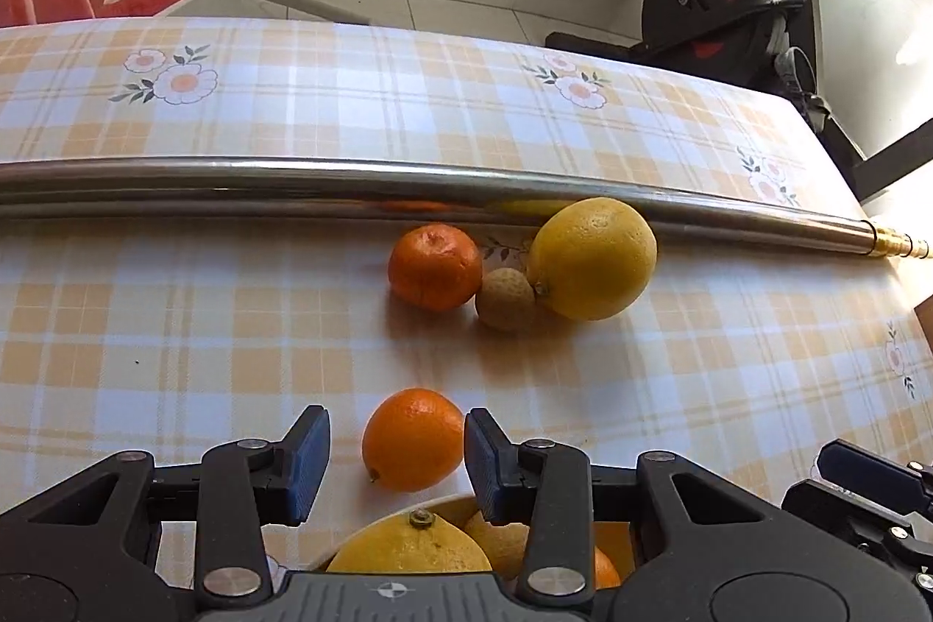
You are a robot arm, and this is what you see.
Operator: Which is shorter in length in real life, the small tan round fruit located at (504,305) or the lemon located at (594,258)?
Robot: the small tan round fruit
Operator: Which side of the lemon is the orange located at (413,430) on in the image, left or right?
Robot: left
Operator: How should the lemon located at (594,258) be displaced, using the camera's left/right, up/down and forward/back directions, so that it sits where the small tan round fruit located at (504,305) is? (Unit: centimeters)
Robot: left by 3.8 centimetres, then down by 2.0 centimetres, then forward by 1.0 centimetres
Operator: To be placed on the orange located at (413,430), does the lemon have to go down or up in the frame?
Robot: down
